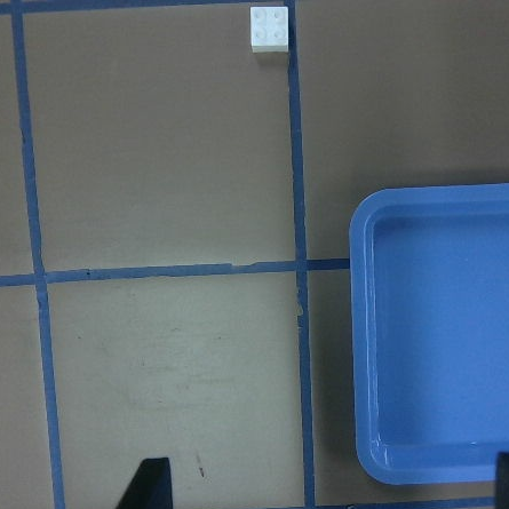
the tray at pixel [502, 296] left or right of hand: right
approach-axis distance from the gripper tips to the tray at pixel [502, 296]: 0.336 metres
